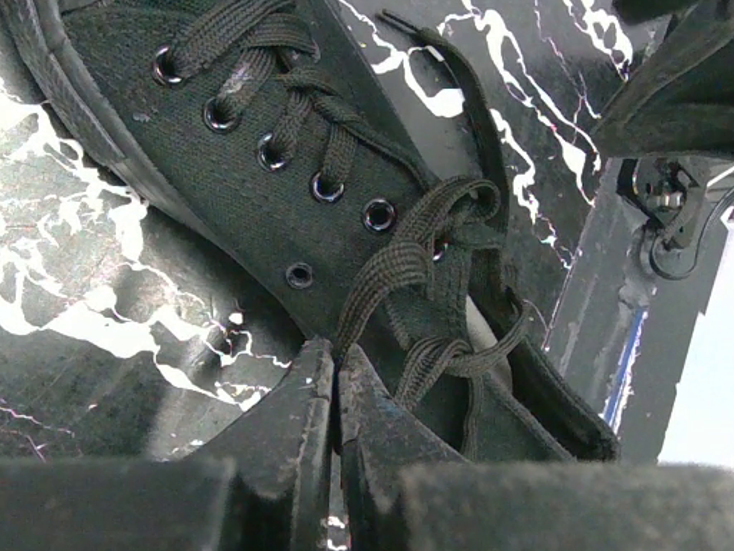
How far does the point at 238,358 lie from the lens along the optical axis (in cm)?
20.2

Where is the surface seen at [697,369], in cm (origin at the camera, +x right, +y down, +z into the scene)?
(20.3, 5.8, 38.5)

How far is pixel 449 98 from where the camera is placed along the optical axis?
262 millimetres

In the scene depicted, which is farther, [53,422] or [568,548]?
[53,422]

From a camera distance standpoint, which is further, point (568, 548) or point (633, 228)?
point (633, 228)

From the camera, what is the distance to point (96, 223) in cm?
17.6

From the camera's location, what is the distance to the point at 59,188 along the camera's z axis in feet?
0.56

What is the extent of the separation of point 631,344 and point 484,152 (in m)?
0.15

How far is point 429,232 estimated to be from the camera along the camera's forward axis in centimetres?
16.2

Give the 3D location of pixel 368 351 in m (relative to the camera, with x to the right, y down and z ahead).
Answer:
(0.000, 0.021, 0.173)

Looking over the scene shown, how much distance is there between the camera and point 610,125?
175 millimetres

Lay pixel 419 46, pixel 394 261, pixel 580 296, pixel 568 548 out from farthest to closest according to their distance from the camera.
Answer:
1. pixel 580 296
2. pixel 419 46
3. pixel 394 261
4. pixel 568 548

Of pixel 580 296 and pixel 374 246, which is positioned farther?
pixel 580 296

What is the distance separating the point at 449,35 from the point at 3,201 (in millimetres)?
185

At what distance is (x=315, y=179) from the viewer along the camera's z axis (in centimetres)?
16.4

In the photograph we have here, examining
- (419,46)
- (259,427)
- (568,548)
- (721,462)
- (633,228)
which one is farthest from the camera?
(721,462)

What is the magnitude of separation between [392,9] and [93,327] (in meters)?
0.17

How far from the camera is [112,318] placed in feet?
0.59

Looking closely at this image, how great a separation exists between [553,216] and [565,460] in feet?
0.46

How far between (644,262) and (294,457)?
0.32m

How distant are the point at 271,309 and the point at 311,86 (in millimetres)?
80

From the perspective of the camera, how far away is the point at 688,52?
0.439 ft

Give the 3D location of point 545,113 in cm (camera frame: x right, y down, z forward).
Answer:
(8.6, -7.7, 30.0)
